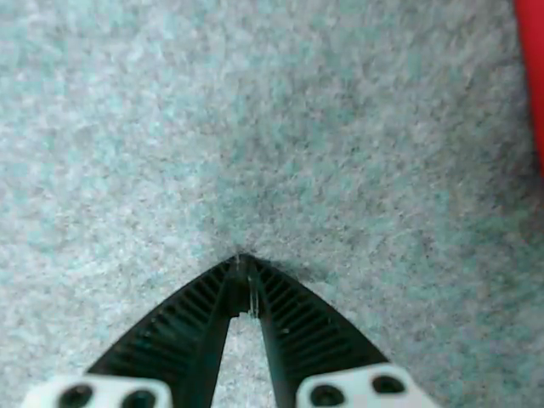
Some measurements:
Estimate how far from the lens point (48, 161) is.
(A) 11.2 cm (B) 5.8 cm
A

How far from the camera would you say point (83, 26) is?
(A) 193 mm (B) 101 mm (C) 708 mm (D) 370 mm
B

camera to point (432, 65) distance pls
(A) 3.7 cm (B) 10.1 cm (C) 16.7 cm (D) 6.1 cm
B

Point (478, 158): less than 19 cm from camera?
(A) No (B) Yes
B

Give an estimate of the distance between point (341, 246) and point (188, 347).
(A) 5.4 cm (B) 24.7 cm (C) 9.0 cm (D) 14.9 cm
A

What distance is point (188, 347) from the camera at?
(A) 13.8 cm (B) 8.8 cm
B

